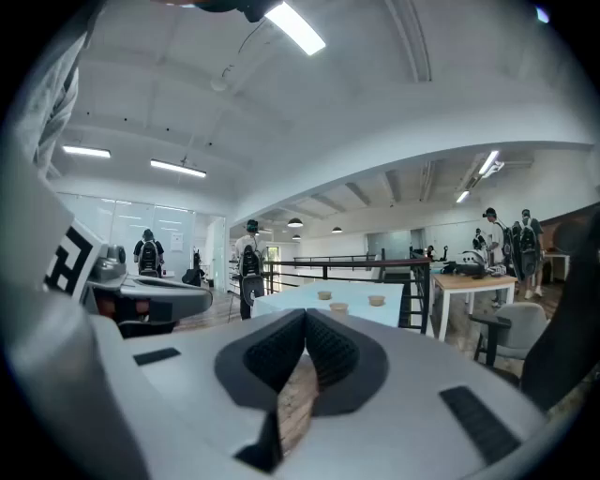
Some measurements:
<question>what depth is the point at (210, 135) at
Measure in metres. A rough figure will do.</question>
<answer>2.48</answer>
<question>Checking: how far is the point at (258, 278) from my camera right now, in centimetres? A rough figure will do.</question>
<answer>180</answer>
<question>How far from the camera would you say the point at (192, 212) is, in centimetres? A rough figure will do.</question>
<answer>331</answer>
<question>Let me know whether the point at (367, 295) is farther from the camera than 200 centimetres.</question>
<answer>nope</answer>
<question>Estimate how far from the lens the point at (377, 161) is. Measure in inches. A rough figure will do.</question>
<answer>61</answer>
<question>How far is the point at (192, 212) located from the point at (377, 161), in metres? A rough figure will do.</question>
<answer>4.45</answer>
